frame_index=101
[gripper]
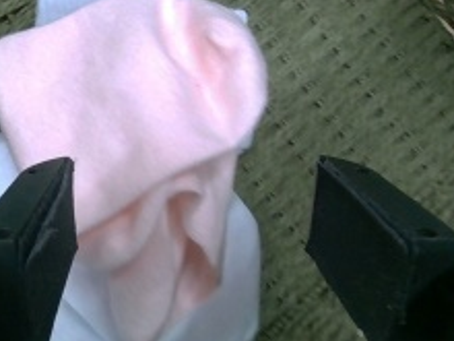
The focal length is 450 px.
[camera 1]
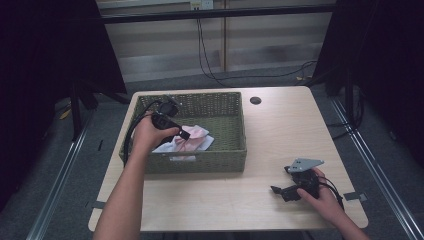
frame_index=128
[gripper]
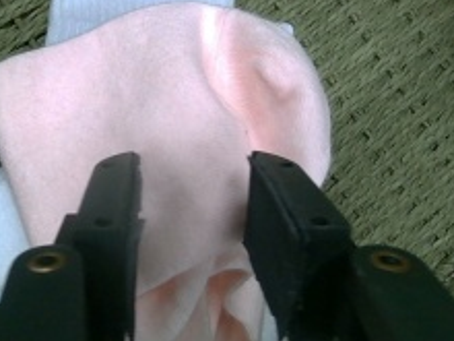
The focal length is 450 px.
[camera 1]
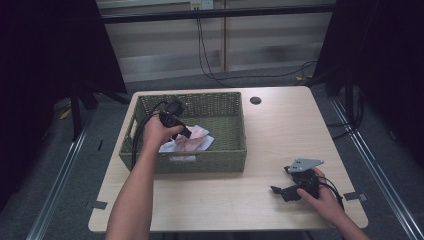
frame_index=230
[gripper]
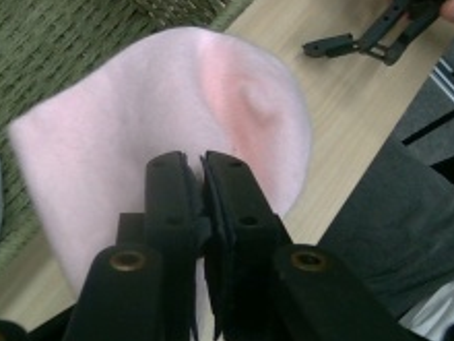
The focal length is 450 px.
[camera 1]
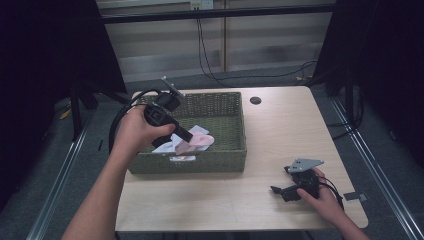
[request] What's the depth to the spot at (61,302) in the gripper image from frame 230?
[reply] It's about 28.7 cm away.
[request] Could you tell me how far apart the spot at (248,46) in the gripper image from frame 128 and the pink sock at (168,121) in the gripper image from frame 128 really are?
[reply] Straight line: 3.1 cm.
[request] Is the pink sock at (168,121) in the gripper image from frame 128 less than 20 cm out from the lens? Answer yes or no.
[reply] yes
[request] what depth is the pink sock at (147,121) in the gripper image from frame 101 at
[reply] The pink sock at (147,121) in the gripper image from frame 101 sits about 13.6 cm away.
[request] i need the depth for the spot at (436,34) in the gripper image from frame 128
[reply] Depth: 22.7 cm.
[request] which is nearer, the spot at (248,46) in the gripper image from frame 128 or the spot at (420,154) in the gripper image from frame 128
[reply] The spot at (248,46) in the gripper image from frame 128 sits closer.
